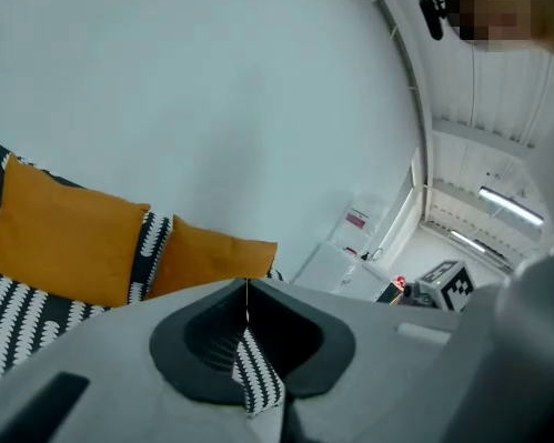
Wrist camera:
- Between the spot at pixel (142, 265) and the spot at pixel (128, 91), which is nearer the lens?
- the spot at pixel (128, 91)
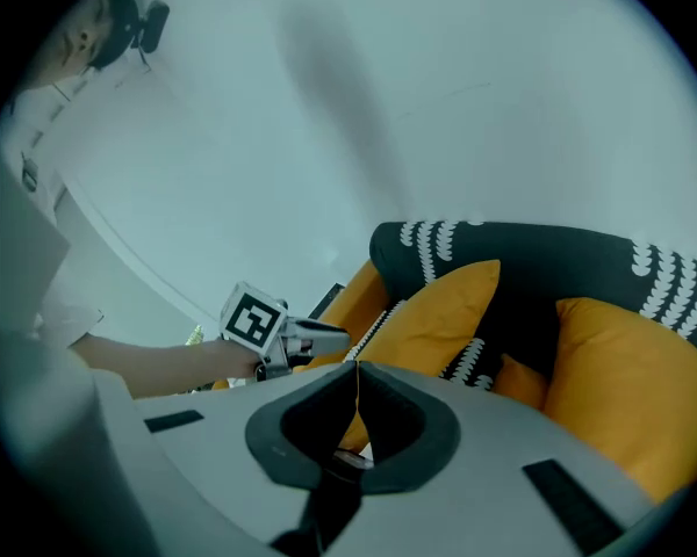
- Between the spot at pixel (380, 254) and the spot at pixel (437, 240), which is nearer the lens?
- the spot at pixel (437, 240)
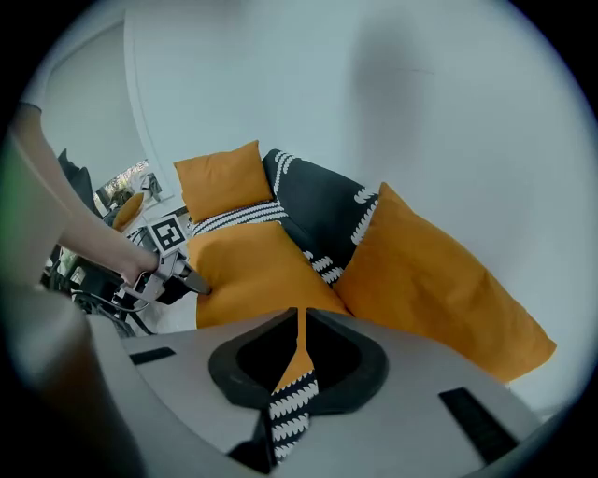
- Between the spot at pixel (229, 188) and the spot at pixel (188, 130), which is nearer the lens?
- the spot at pixel (229, 188)
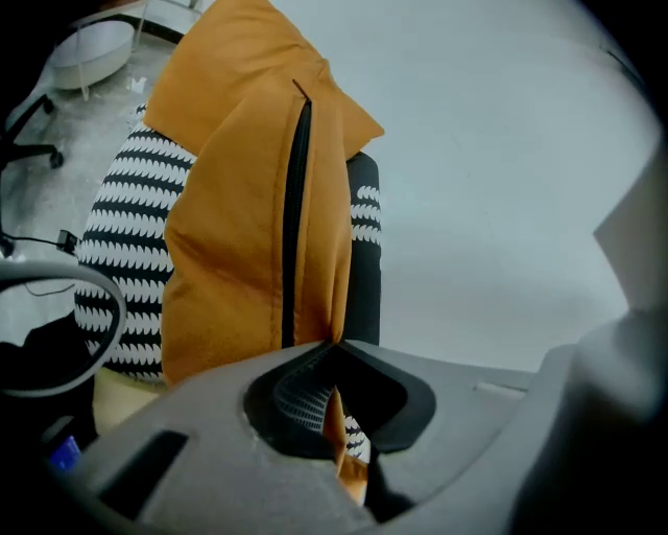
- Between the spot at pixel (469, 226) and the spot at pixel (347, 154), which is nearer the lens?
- the spot at pixel (469, 226)
